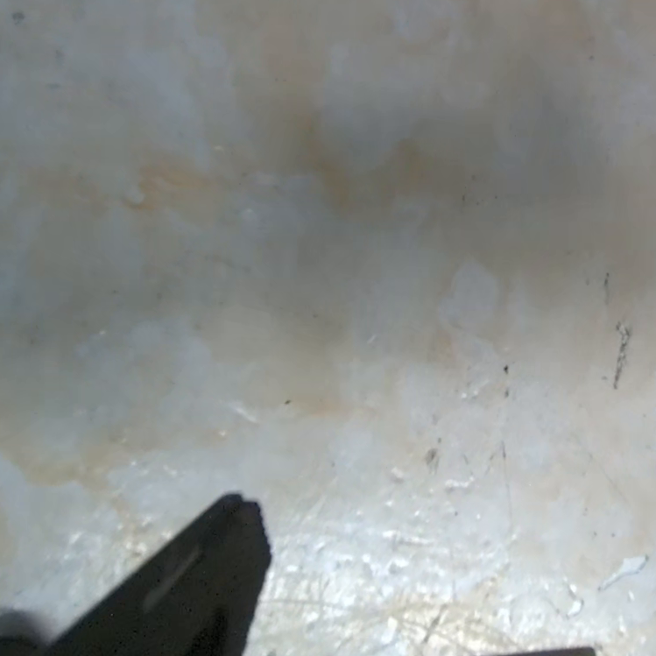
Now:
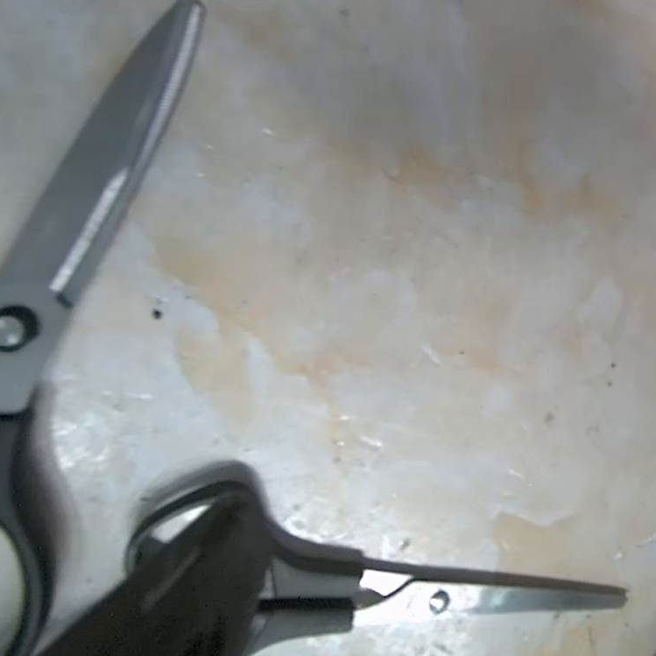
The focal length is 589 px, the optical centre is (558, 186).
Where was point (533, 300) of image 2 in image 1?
[372, 313]
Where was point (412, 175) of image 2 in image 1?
[162, 195]
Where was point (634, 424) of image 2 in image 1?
[555, 436]
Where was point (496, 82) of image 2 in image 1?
[250, 53]
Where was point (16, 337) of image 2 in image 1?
out of view
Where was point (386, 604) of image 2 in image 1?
out of view
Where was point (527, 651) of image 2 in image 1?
out of view
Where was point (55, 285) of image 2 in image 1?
out of view
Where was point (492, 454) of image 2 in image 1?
[363, 521]
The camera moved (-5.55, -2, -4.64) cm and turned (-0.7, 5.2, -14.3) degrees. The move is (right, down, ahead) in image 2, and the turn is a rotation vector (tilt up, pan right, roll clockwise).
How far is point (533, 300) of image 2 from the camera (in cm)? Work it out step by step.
Same point in image 1: (372, 313)
Lens distortion: small, but non-square pixels can throw off triangulation
Depth ≈ 18.5 cm
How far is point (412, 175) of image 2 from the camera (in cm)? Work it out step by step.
Same point in image 1: (162, 195)
Lens distortion: small
Corrected for the turn = (162, 195) rotated by (0.7, -5.2, 14.3) degrees = (91, 76)
Parallax in x = 91 - 412 = -321 px
Pixels from centre = 91 - 558 = -467 px
Depth = (focal length · move right - pixels from centre · move ahead) / parallax = (589 · (-5.55) - (-467) · (-4.64)) / (-321) = (-3268.95 - 2166.88) / (-321) = -5435.83 / (-321) = 16.9 cm
